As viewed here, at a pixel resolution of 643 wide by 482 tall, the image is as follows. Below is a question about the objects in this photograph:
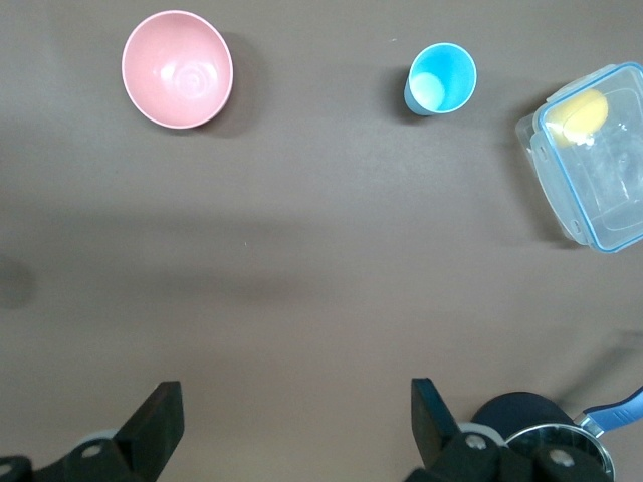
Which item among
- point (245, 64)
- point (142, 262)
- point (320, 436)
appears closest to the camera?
point (245, 64)

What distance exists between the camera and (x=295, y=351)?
0.57 m

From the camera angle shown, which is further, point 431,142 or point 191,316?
point 191,316

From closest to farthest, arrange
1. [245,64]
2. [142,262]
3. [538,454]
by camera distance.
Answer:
1. [538,454]
2. [245,64]
3. [142,262]

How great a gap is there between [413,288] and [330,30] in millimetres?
365

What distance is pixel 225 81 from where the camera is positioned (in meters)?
0.48

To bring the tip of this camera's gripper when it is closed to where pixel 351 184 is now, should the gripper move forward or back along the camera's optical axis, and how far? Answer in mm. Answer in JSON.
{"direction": "forward", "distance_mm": 368}

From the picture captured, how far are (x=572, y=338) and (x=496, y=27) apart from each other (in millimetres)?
448

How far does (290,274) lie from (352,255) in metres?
0.09

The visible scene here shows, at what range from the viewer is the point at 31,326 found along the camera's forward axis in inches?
22.45

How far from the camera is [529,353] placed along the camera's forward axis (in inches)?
22.46

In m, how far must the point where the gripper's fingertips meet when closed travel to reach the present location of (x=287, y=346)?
0.42

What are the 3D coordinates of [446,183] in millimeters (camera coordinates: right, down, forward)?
(167, -81, 530)

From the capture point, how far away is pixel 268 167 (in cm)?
52.9

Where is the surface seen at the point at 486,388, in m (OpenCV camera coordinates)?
(0.245, 0.219, 0.580)

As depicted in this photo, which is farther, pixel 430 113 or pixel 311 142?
pixel 311 142

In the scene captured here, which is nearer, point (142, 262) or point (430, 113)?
point (430, 113)

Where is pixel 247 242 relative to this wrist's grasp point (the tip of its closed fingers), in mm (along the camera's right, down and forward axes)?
(-96, -60, 382)

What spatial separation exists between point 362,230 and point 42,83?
472 millimetres

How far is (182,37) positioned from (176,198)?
20.4 cm

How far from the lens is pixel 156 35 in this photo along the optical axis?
46.7cm

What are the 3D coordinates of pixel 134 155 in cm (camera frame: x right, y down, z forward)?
(-25.9, -12.0, 52.8)

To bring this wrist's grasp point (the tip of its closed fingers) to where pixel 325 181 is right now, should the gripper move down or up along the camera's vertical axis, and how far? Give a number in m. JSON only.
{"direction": "up", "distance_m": 0.144}

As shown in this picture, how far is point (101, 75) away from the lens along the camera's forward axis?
0.51 metres

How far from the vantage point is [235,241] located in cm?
54.6

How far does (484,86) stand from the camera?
1.671 feet

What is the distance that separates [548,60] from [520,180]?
0.513ft
